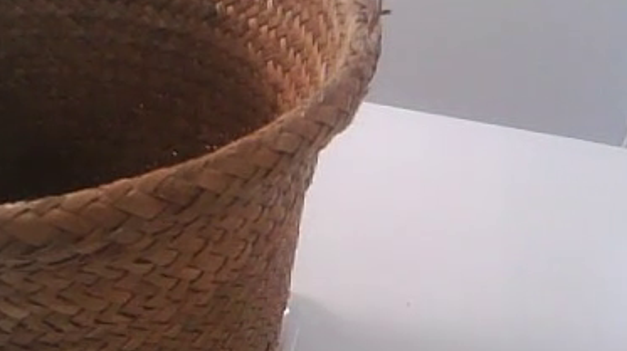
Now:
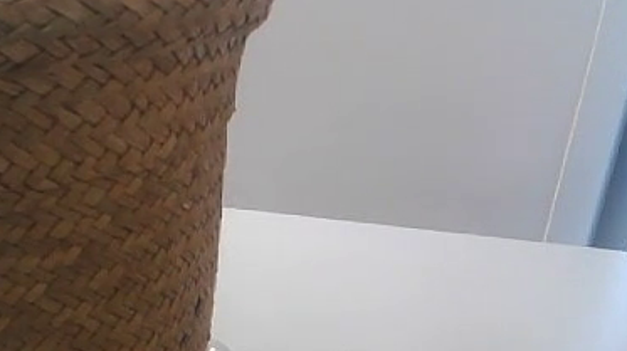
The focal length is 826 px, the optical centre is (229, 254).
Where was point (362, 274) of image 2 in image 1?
[443, 198]
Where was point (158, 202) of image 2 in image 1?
[230, 300]
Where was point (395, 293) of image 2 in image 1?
[476, 226]
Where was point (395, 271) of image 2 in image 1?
[479, 194]
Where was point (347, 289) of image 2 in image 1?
[425, 219]
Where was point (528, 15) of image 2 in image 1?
out of view
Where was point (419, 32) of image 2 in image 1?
out of view
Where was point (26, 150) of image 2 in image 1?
[97, 296]
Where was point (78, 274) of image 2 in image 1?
out of view
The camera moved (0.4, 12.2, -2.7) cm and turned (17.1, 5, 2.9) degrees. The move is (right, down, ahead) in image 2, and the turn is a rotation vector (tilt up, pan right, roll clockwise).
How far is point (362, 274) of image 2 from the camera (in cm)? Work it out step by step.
Match in image 1: (443, 198)
Lens distortion: small
Corrected for the turn = (443, 198) rotated by (-17.1, -5, -2.9) degrees = (374, 438)
Disparity in y = 438 - 274 = 164 px
Pixels from centre = 438 - 254 = 184 px
Depth = (focal length · move down - pixels from centre · move ahead) / disparity = (826 · 12.2 - 184 · (-2.7)) / 164 = (10077.2 - (-496.8)) / 164 = 10574 / 164 = 64.5 cm
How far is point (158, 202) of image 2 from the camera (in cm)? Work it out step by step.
Match in image 1: (230, 300)
Lens distortion: small
Corrected for the turn = (230, 300) rotated by (-17.1, -5, -2.9) degrees = (164, 562)
Disparity in y = 562 - 202 = 360 px
Pixels from centre = 562 - 254 = 308 px
Depth = (focal length · move down - pixels from centre · move ahead) / disparity = (826 · 12.2 - 308 · (-2.7)) / 360 = (10077.2 - (-831.6)) / 360 = 10908.8 / 360 = 30.3 cm
